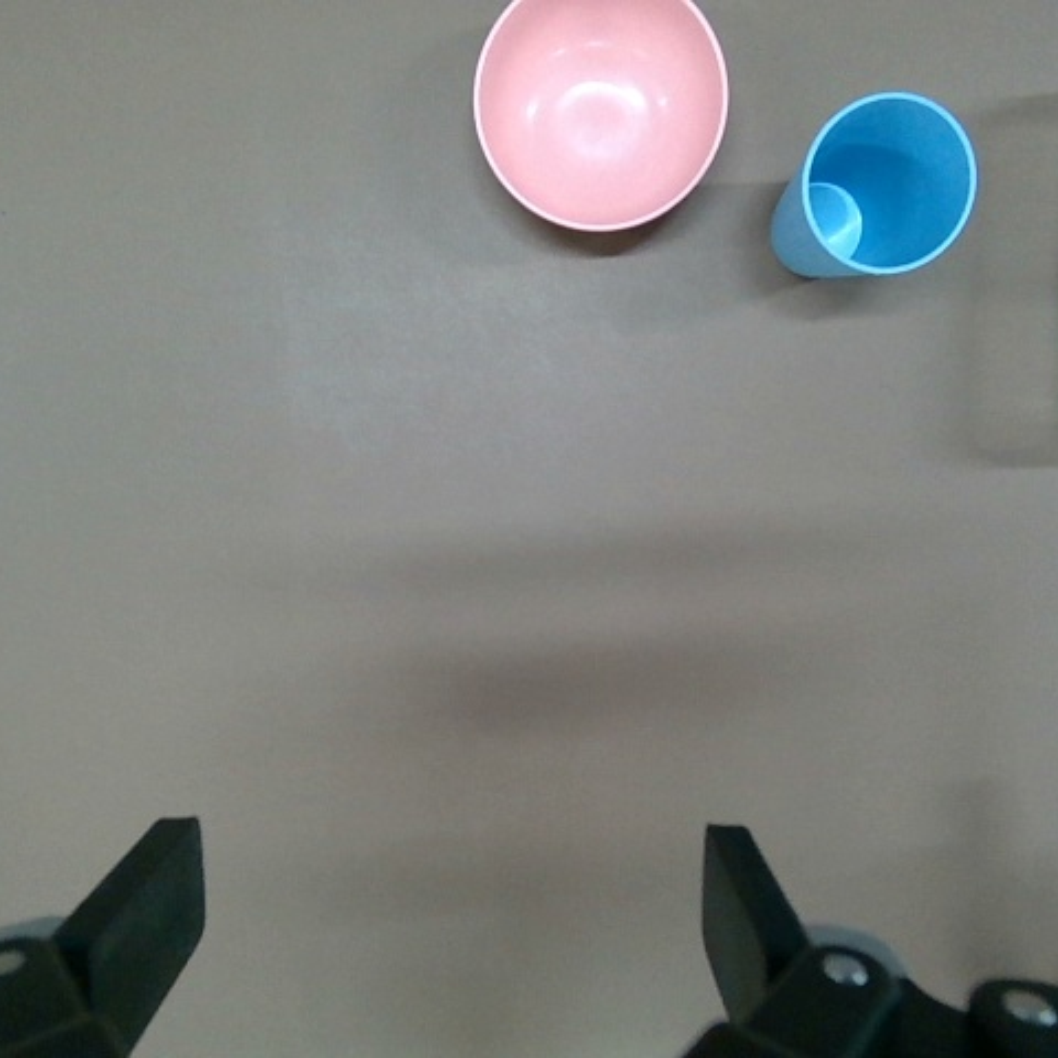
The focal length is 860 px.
Relative to the pink bowl seen at (x=596, y=93), is the blue cup on the left or the right in the image?
right

With the gripper camera view in mind, would the blue cup be wider than 0.04 m?
yep

